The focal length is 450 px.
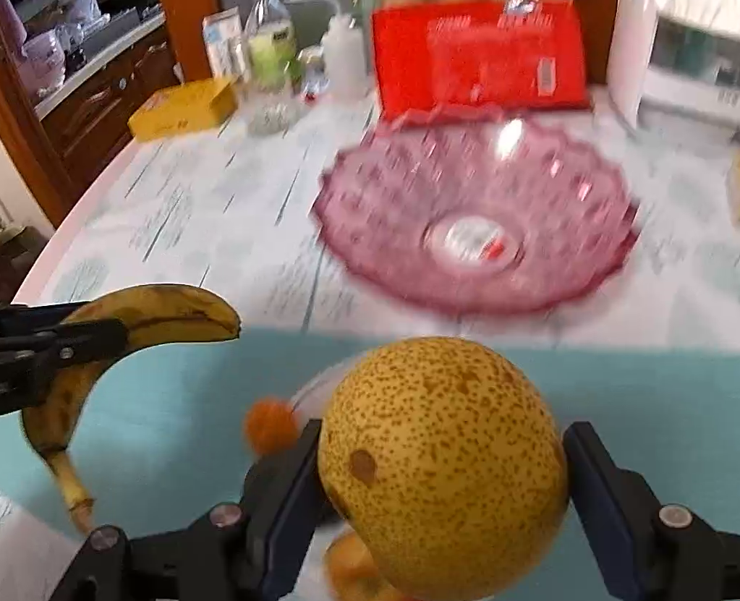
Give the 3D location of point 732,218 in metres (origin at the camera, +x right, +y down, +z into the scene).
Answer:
(0.420, -0.104, 0.385)

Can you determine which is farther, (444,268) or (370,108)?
(370,108)

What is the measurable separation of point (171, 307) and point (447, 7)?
0.469 meters

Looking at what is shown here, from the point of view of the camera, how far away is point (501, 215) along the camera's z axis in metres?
0.424

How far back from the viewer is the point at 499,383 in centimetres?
9.0

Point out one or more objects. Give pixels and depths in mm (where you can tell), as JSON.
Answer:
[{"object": "red package", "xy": [477, 56], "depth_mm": 481}, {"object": "pink glass bowl", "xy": [477, 233]}, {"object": "white appliance", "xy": [709, 45], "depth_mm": 349}, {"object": "teal striped band", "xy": [738, 392]}, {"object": "round table", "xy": [723, 291], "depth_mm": 330}]

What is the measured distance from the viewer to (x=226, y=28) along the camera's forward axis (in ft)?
2.110

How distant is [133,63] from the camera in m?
1.397

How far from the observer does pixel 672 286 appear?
0.344 meters

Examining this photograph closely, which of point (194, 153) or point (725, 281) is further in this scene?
point (194, 153)

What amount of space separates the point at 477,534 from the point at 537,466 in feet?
0.063

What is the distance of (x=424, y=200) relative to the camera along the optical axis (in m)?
0.441

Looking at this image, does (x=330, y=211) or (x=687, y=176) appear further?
(x=687, y=176)

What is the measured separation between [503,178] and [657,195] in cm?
19.0

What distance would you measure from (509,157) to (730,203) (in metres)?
0.293

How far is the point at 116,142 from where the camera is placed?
1409 millimetres

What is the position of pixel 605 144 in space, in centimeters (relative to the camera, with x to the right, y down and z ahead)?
(29.8, -20.8, 48.8)

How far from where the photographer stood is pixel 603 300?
34.7 centimetres
